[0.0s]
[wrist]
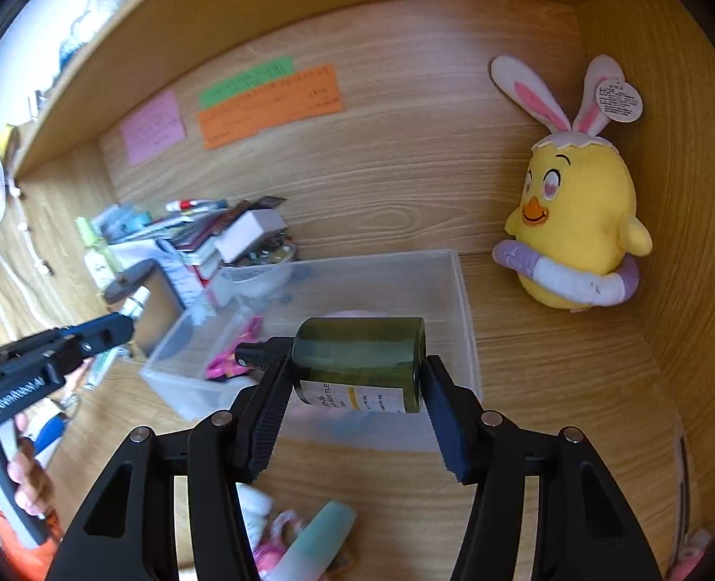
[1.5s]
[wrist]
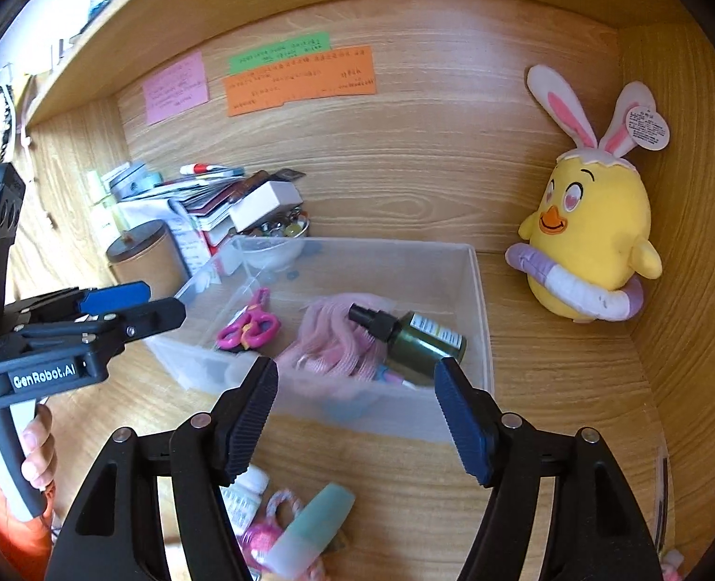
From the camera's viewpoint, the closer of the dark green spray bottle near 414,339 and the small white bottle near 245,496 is the small white bottle.
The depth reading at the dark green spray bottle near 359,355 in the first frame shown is 105 mm.
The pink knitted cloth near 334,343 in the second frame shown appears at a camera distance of 222 mm.
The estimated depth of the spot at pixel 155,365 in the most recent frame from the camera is 264 mm.
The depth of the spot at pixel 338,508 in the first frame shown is 145 mm.
